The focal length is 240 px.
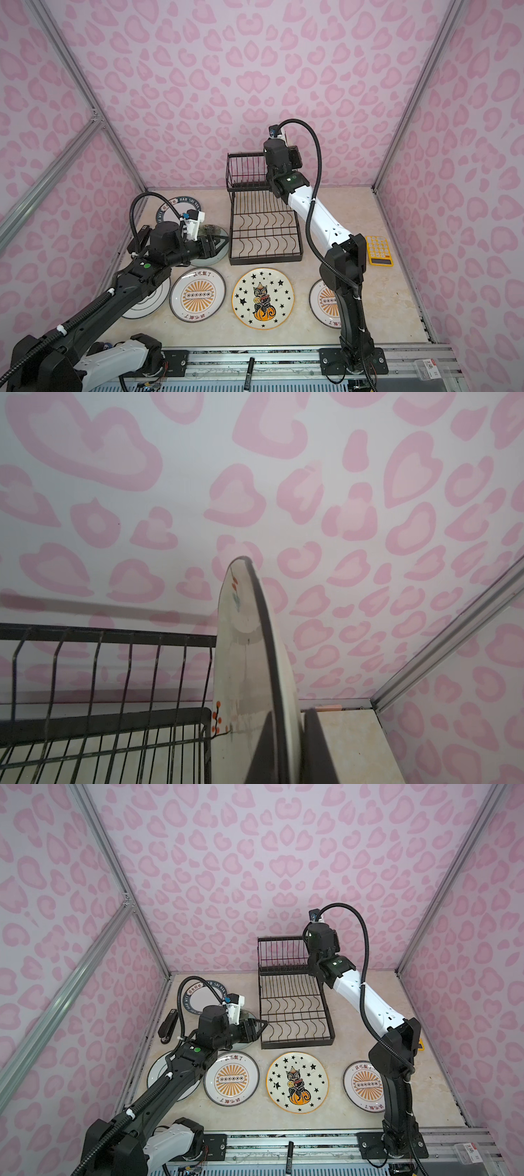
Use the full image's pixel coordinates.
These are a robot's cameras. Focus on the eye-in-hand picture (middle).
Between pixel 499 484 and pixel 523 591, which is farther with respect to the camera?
pixel 523 591

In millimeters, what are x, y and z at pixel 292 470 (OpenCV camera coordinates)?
(33, -113, 242)

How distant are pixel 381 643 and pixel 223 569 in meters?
0.349

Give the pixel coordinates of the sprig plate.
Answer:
(246, 652)

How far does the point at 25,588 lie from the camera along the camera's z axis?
286 millimetres

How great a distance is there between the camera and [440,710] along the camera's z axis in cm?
46.1

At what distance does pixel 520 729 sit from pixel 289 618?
425mm

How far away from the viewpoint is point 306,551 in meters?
0.301

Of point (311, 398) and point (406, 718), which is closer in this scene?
point (311, 398)

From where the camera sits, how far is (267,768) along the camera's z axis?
64 millimetres

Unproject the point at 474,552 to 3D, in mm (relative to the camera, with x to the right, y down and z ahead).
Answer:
(334, -52, 333)

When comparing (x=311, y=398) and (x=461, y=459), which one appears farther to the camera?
(x=461, y=459)

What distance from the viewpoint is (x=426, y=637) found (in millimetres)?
458

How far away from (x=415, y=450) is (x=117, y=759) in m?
0.531

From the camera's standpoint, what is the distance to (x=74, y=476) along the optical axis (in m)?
0.229

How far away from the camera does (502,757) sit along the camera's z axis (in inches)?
14.00

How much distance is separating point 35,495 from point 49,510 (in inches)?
0.55

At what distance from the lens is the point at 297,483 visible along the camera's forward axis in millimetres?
250
